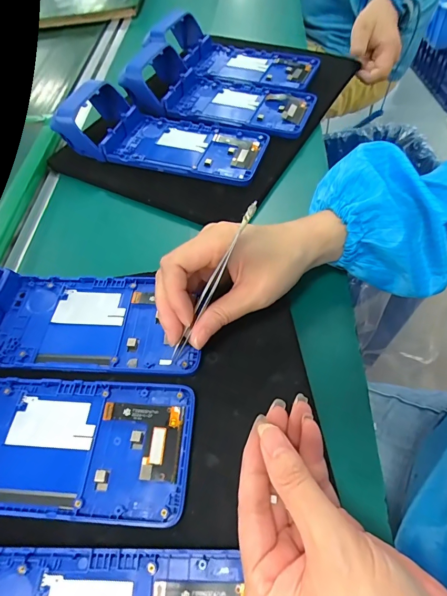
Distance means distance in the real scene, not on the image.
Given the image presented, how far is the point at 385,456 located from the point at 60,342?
379 mm

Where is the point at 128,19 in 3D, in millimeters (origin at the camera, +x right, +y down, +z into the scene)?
(-174, -512, 660)

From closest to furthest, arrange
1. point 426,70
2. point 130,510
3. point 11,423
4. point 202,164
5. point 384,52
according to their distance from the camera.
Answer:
1. point 130,510
2. point 11,423
3. point 202,164
4. point 384,52
5. point 426,70

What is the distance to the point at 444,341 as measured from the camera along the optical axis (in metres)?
0.807

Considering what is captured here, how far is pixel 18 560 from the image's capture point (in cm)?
19.3

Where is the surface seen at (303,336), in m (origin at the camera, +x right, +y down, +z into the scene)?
(0.061, 0.029, 0.271)

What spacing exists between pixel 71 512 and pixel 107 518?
0.072ft

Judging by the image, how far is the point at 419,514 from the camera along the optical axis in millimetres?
261

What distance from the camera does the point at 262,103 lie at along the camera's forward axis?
0.426 metres

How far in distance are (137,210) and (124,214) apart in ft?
0.053

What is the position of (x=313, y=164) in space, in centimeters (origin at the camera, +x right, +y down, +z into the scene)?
(9.7, -14.5, 39.0)

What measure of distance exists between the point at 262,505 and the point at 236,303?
0.115 m

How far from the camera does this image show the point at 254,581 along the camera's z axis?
15.6cm

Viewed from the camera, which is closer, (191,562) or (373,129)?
(191,562)

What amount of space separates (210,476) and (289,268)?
140mm

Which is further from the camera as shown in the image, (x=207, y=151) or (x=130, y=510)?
(x=207, y=151)

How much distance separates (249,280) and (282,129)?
9.31 inches

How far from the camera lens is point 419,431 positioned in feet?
1.370

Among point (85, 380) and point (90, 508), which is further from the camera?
point (85, 380)

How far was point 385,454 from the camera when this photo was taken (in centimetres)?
42.2

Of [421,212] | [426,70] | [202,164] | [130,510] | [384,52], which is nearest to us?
[130,510]

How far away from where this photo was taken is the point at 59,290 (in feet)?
0.960

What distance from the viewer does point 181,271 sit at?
219 millimetres
